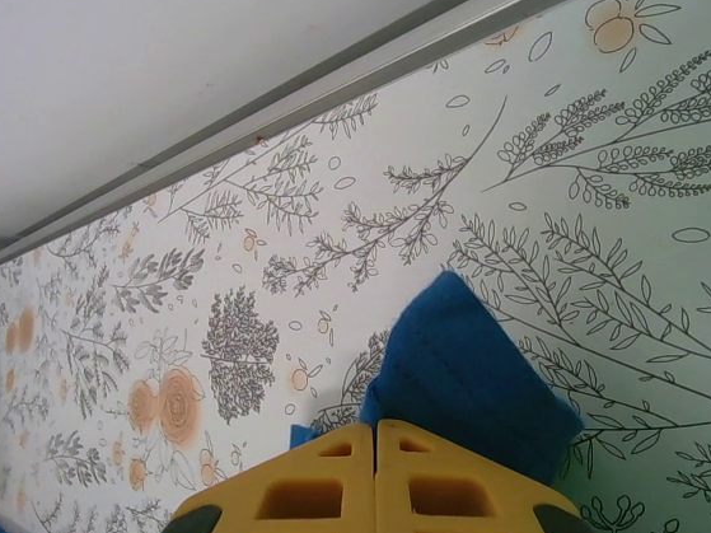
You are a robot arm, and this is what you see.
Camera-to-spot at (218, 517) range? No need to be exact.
Approximately 0.06 m.

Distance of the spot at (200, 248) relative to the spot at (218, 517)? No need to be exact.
Approximately 0.22 m.

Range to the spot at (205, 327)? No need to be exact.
Approximately 0.26 m.

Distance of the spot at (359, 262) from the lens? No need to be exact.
Approximately 0.19 m.

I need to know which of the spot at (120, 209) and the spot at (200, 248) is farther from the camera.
The spot at (120, 209).

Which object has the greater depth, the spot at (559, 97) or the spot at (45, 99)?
The spot at (45, 99).

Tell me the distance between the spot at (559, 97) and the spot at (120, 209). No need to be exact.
Approximately 0.30 m.

